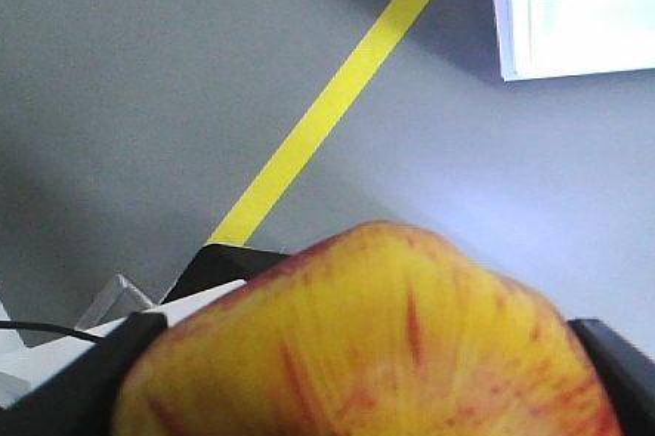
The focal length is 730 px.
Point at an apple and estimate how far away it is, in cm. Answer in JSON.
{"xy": [383, 402], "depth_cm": 8.5}
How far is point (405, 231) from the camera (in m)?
0.10
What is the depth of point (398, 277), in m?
0.09
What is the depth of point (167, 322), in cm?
11.2
